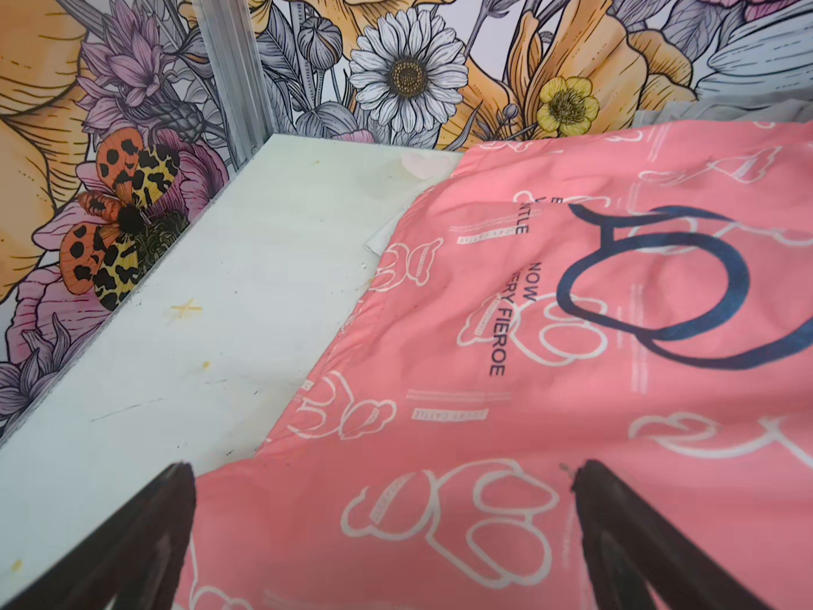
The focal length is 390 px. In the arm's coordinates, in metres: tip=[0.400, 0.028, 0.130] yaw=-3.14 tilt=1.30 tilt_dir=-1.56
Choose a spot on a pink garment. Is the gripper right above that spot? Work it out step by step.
Pink garment: pixel (344, 536)
Going straight down, the gripper lands at: (387, 541)
Error right in the picture ≈ -0.014 m
Error up in the picture ≈ 0.003 m
Picture right, in the arm's axes = (cos(yaw), sin(yaw)) = (cos(-3.14), sin(-3.14)) = (-1.000, -0.002)
Picture up, in the arm's axes = (-sin(yaw), cos(yaw)) = (0.002, -1.000)
Move = error right × picture right + error up × picture up = -0.014 × (-1.000, -0.002) + 0.003 × (0.002, -1.000) = (0.014, -0.003) m
New position = tip + move = (0.400, 0.028) + (0.014, -0.003) = (0.414, 0.025) m
Length of the move = √(0.014² + (-0.003)²) = 0.014 m
Lined up (within 0.02 m)? 0.014 < 0.02, so yes
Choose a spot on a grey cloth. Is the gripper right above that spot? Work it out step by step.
Grey cloth: pixel (800, 104)
Going straight down, the gripper lands at: (387, 541)
Error right in the picture ≈ 0.301 m
Error up in the picture ≈ 0.241 m
Picture right, in the arm's axes = (cos(yaw), sin(yaw)) = (cos(-3.14), sin(-3.14)) = (-1.000, -0.002)
Picture up, in the arm's axes = (-sin(yaw), cos(yaw)) = (0.002, -1.000)
Move = error right × picture right + error up × picture up = 0.301 × (-1.000, -0.002) + 0.241 × (0.002, -1.000) = (-0.301, -0.242) m
New position = tip + move = (0.400, 0.028) + (-0.301, -0.242) = (0.099, -0.214) m
Length of the move = √((-0.301)² + (-0.242)²) = 0.386 m
Lined up (within 0.02 m)? 0.386 ≥ 0.02, so no
